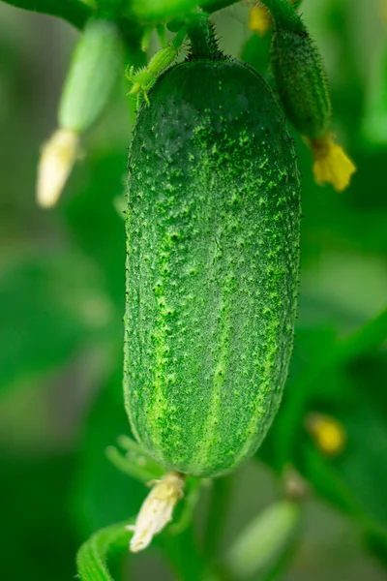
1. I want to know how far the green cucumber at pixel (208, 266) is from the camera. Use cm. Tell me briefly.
Roughly 31 centimeters.
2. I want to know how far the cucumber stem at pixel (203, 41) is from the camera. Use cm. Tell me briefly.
Roughly 31 centimeters.
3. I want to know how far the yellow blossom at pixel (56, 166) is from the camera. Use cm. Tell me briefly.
Roughly 31 centimeters.
